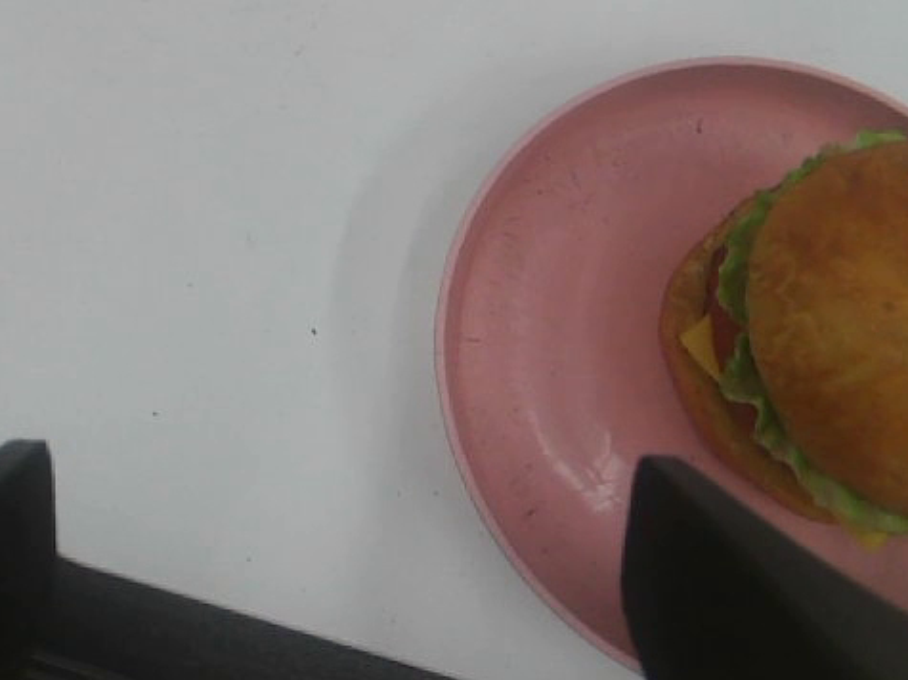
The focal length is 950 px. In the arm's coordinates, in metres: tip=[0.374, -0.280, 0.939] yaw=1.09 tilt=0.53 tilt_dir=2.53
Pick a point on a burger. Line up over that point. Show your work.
Burger: pixel (859, 319)
Where the gripper would land: (289, 455)
Error right in the image ≈ 0.136 m
Error up in the image ≈ 0.037 m
Image right, in the arm's axes = (cos(yaw), sin(yaw)) = (cos(1.09), sin(1.09)) = (0.462, 0.887)
Image up, in the arm's axes = (-sin(yaw), cos(yaw)) = (-0.887, 0.462)
Move = error right * image right + error up * image up = 0.136 * (0.462, 0.887) + 0.037 * (-0.887, 0.462) = (0.030, 0.138) m
Goal = tip + move = (0.374, -0.280) + (0.030, 0.138) = (0.404, -0.142) m
Length of the move = sqrt(0.030^2 + 0.138^2) = 0.141 m
Lined up to begin with (within 0.02 m)? 0.141 >= 0.02, so no
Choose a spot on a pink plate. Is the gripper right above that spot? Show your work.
Pink plate: pixel (562, 319)
Where the gripper would land: (289, 455)
Error right in the image ≈ 0.090 m
Error up in the image ≈ 0.046 m
Image right, in the arm's axes = (cos(yaw), sin(yaw)) = (cos(1.09), sin(1.09)) = (0.462, 0.887)
Image up, in the arm's axes = (-sin(yaw), cos(yaw)) = (-0.887, 0.462)
Move = error right * image right + error up * image up = 0.090 * (0.462, 0.887) + 0.046 * (-0.887, 0.462) = (0.001, 0.101) m
Goal = tip + move = (0.374, -0.280) + (0.001, 0.101) = (0.375, -0.179) m
Length of the move = sqrt(0.001^2 + 0.101^2) = 0.101 m
Lined up (within 0.02 m)? 0.101 >= 0.02, so no
